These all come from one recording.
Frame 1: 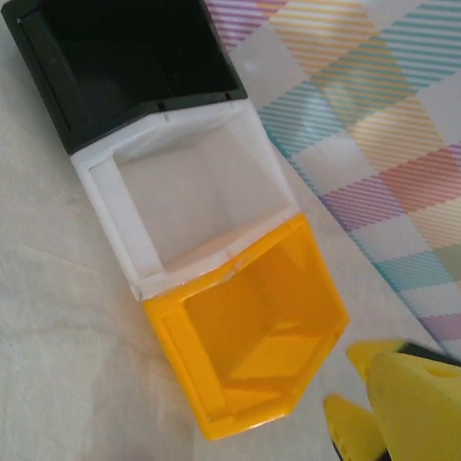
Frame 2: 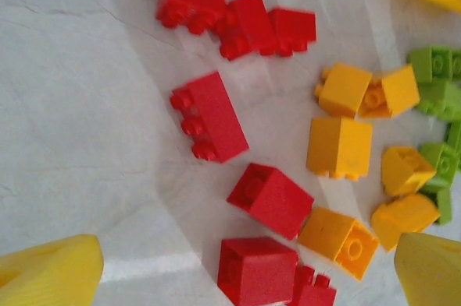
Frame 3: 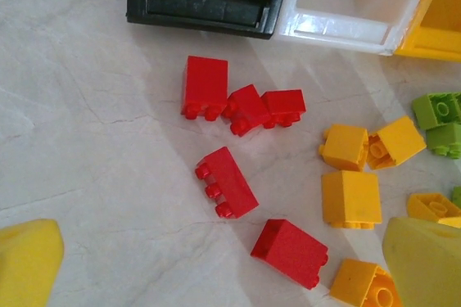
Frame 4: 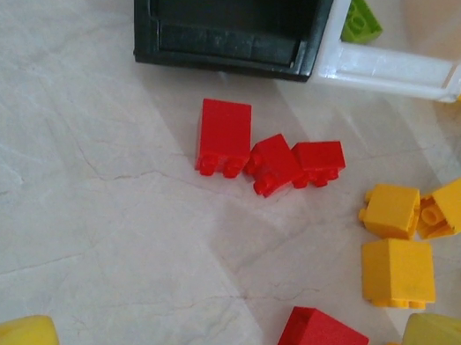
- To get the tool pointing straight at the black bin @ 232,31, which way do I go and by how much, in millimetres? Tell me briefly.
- About 3 mm right and 74 mm up.
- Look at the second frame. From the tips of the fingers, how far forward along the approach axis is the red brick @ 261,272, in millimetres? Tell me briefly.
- 58 mm.
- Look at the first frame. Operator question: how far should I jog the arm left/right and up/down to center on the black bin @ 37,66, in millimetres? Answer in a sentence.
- The offset is 103 mm left and 61 mm up.
